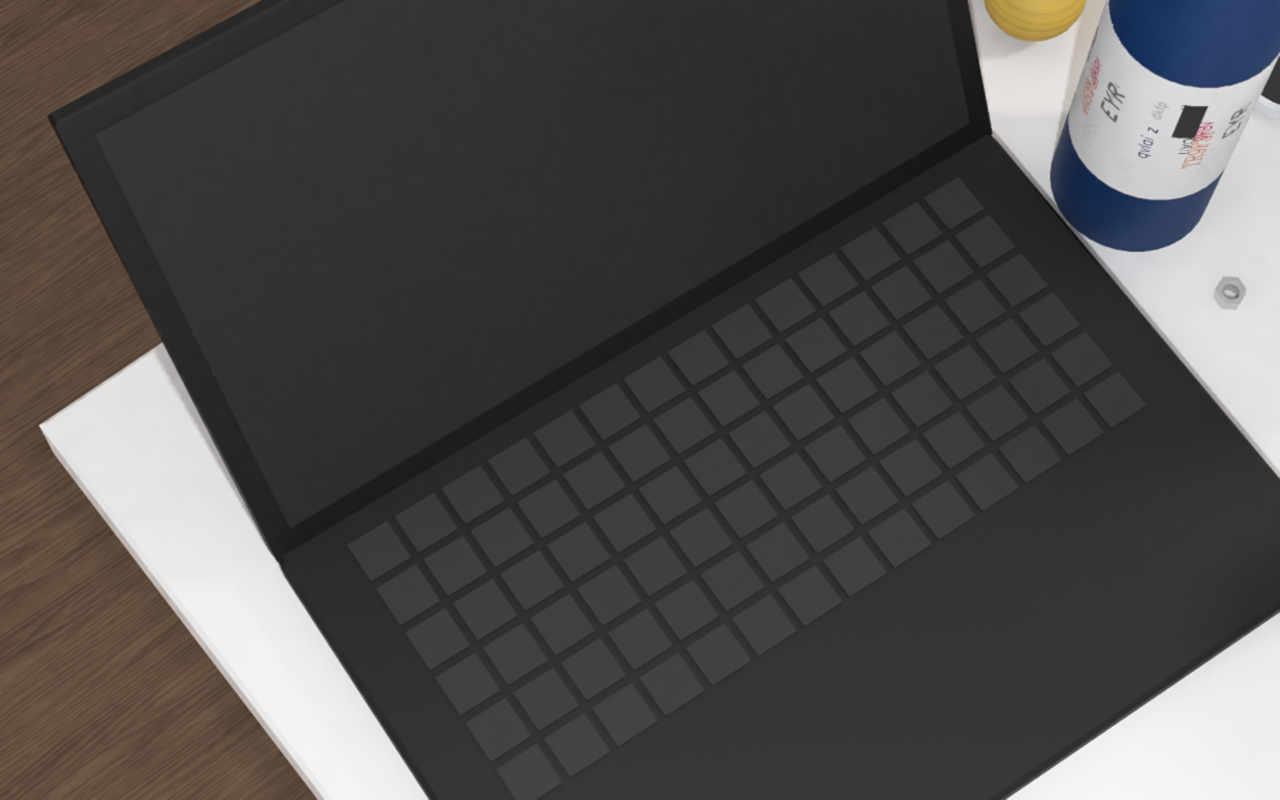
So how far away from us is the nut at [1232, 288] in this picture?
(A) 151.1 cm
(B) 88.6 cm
(B)
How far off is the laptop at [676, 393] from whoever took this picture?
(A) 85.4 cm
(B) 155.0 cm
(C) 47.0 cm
(A)
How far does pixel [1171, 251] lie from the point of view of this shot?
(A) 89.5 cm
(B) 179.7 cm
(A)
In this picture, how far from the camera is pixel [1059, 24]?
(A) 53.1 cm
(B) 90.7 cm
(B)
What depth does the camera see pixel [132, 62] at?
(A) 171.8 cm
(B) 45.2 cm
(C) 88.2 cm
(A)
